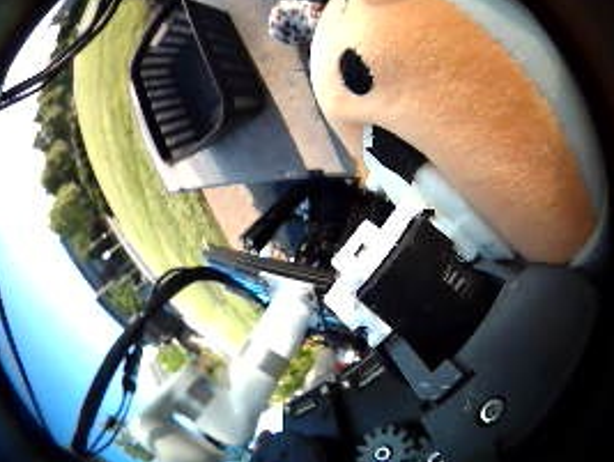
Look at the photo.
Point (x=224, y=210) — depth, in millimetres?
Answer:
1495 millimetres.
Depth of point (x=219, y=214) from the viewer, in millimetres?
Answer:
1567 millimetres.
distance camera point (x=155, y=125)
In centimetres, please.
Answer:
30.2 centimetres.
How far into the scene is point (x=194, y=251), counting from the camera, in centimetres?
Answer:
243.4 centimetres.
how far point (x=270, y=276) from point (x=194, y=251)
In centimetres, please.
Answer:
269.7 centimetres.
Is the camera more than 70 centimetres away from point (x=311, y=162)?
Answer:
No.
